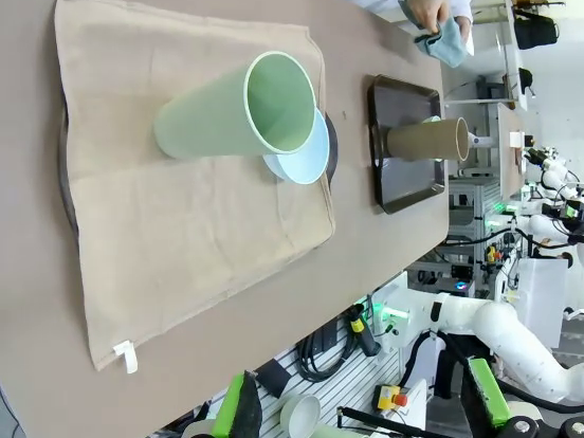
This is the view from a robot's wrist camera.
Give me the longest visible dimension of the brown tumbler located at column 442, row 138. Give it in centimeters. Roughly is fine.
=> 17
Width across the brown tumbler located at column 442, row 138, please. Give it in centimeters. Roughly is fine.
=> 7
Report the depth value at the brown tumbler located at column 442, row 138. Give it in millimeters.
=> 710
